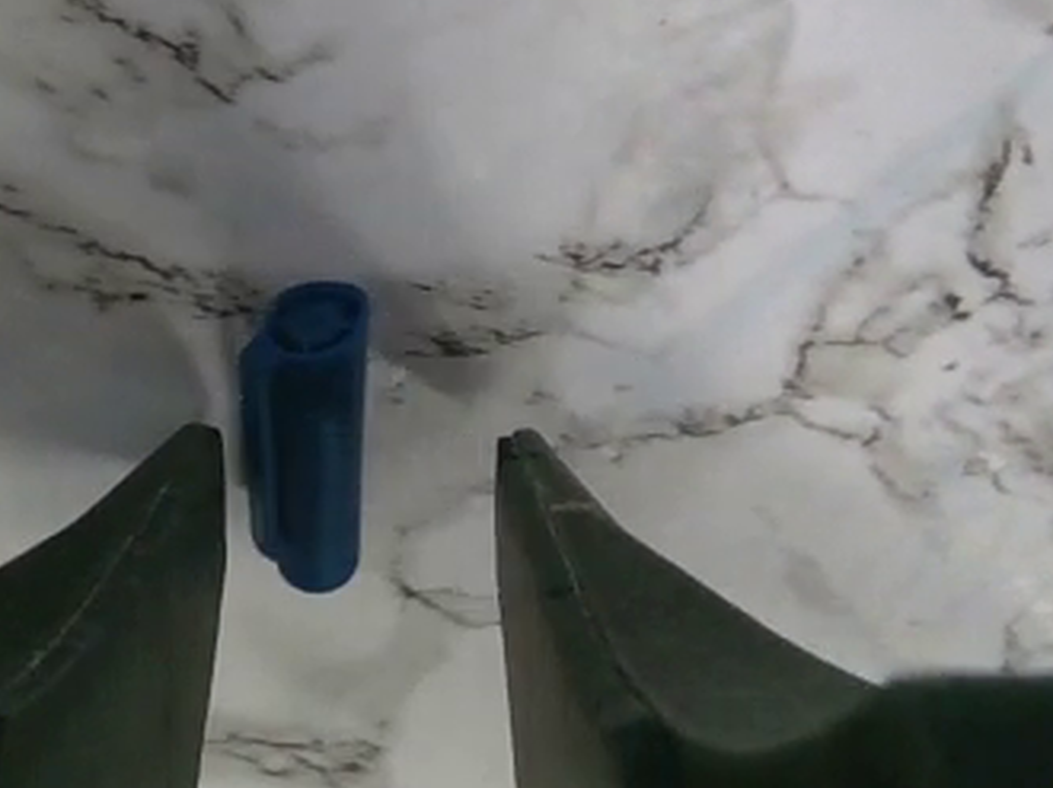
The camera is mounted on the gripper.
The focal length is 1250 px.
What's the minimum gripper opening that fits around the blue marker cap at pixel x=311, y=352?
The true width of the blue marker cap at pixel x=311, y=352 is 0.014 metres.
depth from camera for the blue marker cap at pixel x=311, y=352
The camera is separated from the blue marker cap at pixel x=311, y=352 by 0.136 metres.
